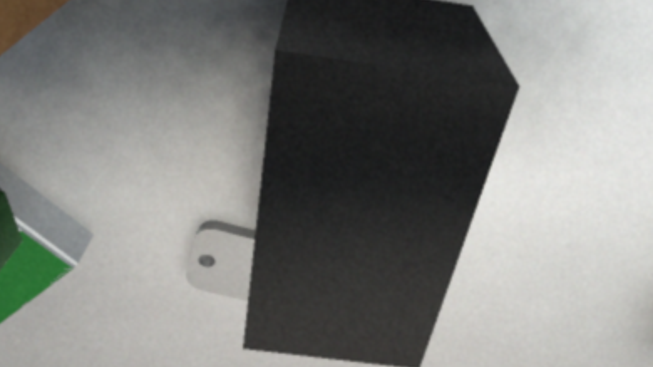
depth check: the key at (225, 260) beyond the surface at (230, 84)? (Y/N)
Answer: Y
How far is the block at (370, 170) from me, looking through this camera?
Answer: About 9.0 cm.
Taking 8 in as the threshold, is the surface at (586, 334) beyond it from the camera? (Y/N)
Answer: N
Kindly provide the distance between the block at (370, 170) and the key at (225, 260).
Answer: Roughly 6.4 cm in a straight line.
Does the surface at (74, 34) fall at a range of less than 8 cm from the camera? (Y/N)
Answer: N
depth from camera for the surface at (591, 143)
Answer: Estimated at 12.6 cm.
